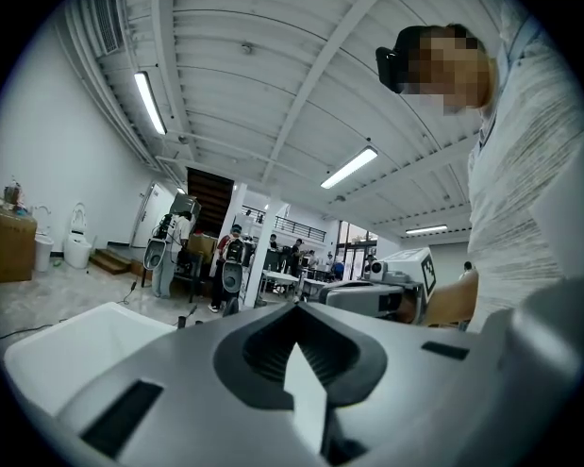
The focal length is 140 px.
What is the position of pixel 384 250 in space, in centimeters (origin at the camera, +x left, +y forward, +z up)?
(-293.4, 404.3, -53.6)

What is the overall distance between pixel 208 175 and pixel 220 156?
83.9 cm

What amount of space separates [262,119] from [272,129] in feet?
0.70

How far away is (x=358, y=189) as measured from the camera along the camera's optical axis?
2.77 metres

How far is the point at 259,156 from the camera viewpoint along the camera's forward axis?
2.23 metres

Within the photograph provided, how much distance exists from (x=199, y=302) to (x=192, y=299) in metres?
0.15

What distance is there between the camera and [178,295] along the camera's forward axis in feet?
6.65

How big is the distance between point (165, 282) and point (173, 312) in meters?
0.52

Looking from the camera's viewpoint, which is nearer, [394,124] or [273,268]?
[394,124]

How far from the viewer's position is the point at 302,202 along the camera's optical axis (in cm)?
354.2

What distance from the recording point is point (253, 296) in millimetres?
2737

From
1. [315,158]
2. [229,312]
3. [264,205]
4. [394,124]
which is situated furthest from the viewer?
[264,205]

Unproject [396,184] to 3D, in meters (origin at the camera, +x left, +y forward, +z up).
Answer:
(-2.001, 2.292, 0.947)

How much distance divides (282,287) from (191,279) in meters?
2.18

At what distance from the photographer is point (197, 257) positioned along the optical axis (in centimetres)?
217.8

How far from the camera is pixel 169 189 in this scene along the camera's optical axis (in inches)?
153.04

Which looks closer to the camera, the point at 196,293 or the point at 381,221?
the point at 196,293

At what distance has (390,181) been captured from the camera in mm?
2090

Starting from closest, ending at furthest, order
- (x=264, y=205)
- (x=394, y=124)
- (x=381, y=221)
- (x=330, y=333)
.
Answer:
(x=330, y=333), (x=394, y=124), (x=381, y=221), (x=264, y=205)

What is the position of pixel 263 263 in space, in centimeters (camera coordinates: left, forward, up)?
(60.3, 296.6, -64.5)

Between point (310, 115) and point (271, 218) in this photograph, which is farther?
point (271, 218)

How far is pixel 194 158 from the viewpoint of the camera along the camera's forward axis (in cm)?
256.3

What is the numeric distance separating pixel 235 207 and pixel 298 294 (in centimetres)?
251.9
